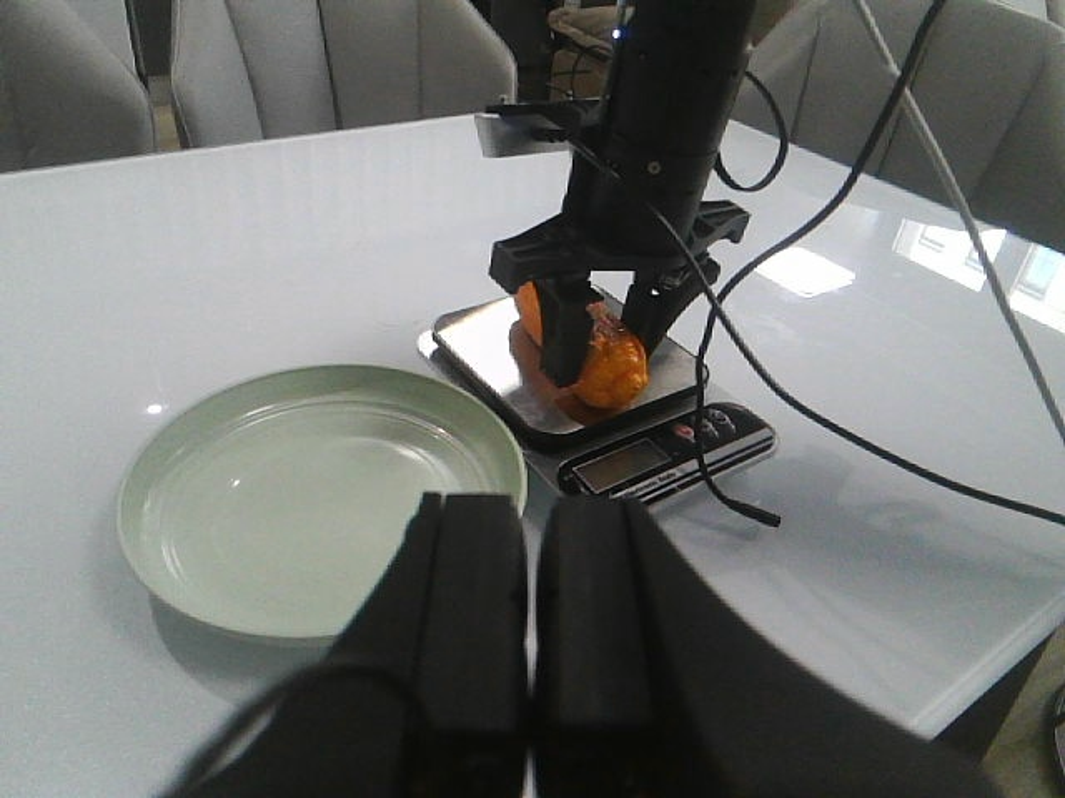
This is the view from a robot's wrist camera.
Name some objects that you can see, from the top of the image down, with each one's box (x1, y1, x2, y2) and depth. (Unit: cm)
1. gray chair: [171, 0, 516, 146], 110.2 cm
2. gray chair: [734, 0, 1065, 251], 103.6 cm
3. gray chair: [0, 0, 156, 171], 95.4 cm
4. digital kitchen scale: [419, 296, 775, 504], 46.1 cm
5. light green plate: [118, 366, 526, 640], 42.6 cm

